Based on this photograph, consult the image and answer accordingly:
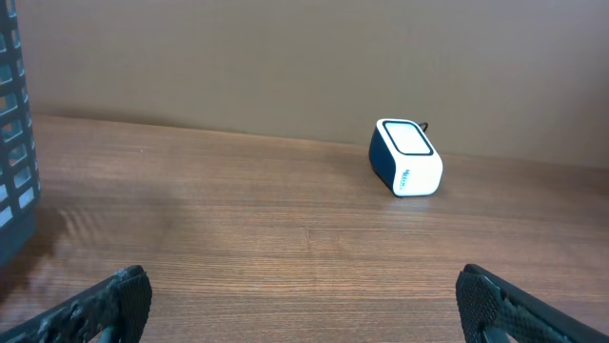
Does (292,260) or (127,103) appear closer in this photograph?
(292,260)

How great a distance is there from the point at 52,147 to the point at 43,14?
0.22m

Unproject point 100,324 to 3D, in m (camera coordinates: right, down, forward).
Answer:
(-0.050, 0.037, 0.074)

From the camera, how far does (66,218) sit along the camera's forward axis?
341 mm

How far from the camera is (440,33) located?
1.838ft

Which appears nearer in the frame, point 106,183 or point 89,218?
point 89,218

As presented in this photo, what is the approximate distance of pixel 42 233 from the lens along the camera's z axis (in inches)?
12.46

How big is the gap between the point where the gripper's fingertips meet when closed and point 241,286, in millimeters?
226

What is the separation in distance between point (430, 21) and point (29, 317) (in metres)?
0.66

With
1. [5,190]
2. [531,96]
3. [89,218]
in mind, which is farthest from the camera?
[531,96]

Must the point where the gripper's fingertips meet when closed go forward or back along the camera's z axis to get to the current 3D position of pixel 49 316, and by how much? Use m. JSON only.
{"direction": "back", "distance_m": 0.032}

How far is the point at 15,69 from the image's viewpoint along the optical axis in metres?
0.24

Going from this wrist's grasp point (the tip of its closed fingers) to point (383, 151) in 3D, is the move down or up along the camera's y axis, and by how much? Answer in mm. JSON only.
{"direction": "up", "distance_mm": 69}

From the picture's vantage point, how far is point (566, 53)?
599 mm

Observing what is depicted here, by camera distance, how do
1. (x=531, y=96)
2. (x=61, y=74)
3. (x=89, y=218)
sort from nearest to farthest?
(x=89, y=218) < (x=61, y=74) < (x=531, y=96)

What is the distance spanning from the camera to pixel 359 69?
22.93 inches

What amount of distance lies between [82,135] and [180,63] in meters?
0.20

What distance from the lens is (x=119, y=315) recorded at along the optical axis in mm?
80

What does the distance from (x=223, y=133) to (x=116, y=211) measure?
275 millimetres

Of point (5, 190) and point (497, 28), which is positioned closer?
point (5, 190)

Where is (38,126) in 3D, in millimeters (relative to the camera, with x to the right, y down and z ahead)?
(-453, -78, 518)

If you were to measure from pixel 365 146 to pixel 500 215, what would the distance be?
0.28 meters

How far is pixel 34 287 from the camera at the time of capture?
10.45 inches

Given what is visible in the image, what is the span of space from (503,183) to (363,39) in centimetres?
38.9

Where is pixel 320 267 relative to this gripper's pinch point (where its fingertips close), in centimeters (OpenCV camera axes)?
(1.6, 7.0, 24.2)

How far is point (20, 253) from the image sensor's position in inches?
11.50

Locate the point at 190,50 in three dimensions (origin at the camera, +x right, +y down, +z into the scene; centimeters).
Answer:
(-20.3, -21.3, 54.0)
